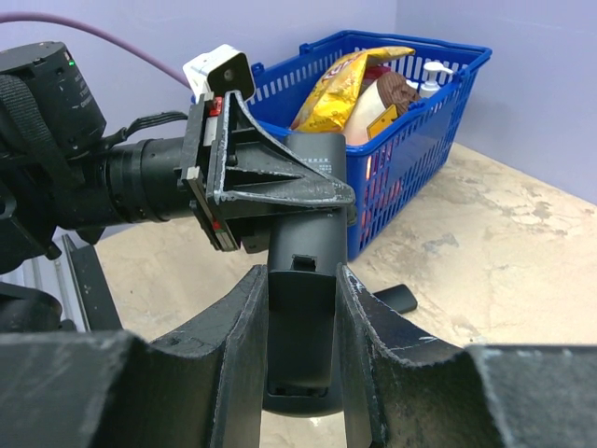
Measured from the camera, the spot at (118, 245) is 23.5 inches away.
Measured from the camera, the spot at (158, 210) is 9.8 inches away.
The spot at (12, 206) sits 8.9 inches from the camera.
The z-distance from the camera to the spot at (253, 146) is 9.8 inches.
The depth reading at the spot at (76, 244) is 24.5 inches.
